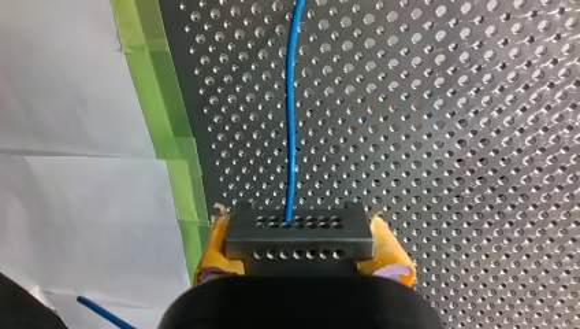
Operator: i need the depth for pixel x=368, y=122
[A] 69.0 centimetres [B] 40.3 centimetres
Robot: B
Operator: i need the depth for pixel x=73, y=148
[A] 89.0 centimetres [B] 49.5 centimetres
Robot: B
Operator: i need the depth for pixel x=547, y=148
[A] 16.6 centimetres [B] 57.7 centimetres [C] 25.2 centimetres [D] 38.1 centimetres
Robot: D
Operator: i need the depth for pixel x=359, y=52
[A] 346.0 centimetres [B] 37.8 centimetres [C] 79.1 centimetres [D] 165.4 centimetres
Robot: B
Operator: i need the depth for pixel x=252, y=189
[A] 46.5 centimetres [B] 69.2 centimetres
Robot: A
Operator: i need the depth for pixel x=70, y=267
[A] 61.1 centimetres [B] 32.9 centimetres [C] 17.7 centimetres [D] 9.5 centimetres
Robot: A
